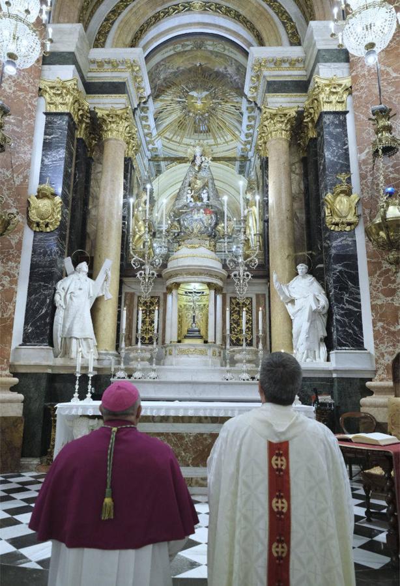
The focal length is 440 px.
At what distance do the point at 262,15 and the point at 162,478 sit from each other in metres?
12.0

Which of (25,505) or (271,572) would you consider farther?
(25,505)

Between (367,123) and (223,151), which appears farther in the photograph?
(223,151)

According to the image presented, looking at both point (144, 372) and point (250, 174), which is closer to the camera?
point (144, 372)

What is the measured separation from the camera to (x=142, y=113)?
1353 centimetres

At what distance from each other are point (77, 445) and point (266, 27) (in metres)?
11.8

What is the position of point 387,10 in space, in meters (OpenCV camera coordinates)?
(2.68, -4.03, 6.24)

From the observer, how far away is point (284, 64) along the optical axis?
10.4 meters

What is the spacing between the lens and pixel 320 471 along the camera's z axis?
204cm

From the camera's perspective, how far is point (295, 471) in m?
2.03

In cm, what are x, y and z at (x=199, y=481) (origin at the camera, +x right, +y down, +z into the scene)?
(-1, 227, 525)

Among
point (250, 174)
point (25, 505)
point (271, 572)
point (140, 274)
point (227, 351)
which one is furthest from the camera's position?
point (250, 174)

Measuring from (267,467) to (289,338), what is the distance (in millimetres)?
7104

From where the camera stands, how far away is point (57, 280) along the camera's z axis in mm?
8359

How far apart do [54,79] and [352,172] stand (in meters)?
6.53

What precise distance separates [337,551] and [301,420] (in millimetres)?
592

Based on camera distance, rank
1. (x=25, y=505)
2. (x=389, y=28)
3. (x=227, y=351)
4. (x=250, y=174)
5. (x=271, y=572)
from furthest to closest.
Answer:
(x=250, y=174)
(x=227, y=351)
(x=389, y=28)
(x=25, y=505)
(x=271, y=572)

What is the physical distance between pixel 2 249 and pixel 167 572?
23.8 feet

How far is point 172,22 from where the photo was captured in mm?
11789

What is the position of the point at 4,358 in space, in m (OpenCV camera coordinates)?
(-3.35, 1.12, 7.50)

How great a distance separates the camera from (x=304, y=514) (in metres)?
2.01

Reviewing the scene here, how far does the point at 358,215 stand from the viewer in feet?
27.1

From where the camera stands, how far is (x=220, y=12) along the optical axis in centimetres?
1152
